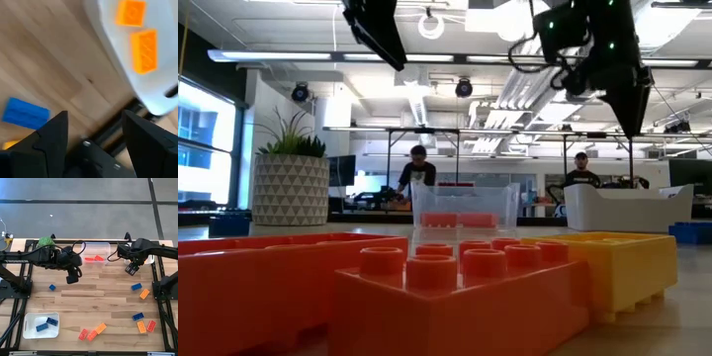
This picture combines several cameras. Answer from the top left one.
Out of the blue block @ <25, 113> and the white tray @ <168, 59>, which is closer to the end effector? Looks like the blue block.
